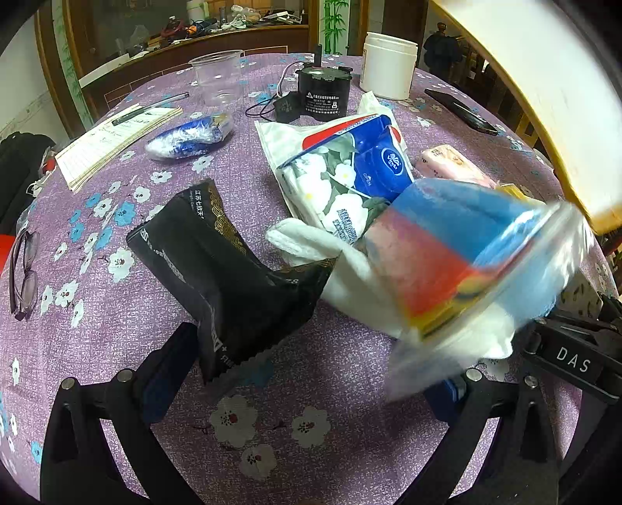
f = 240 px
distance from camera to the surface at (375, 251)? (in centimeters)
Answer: 9.9 centimeters.
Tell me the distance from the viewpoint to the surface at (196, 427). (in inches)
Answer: 3.2 inches from the camera.
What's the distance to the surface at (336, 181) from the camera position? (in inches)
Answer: 4.4 inches.
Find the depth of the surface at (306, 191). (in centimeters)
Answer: 11.2 centimeters.
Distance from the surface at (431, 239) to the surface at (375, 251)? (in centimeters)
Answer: About 2.9 centimeters apart.
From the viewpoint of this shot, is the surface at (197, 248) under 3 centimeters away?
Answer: no
